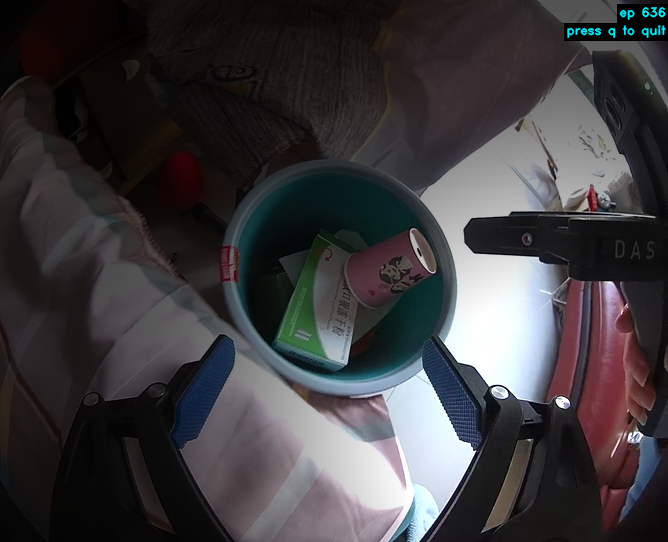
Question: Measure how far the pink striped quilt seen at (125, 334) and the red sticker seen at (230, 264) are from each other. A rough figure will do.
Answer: ~4 in.

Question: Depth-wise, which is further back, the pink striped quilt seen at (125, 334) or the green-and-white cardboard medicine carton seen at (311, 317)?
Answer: The green-and-white cardboard medicine carton.

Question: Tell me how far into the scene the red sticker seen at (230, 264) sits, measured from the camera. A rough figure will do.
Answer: ~8 in.

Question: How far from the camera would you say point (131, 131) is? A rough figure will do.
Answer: ~14 in.

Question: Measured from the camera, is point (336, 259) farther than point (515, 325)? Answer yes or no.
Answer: No.

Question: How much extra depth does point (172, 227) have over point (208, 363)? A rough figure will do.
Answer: ~20 in.

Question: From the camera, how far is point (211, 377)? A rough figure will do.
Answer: ~4 in.

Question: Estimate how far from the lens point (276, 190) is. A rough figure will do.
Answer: ~10 in.

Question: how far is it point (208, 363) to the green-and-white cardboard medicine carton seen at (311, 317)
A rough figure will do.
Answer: ~6 in.

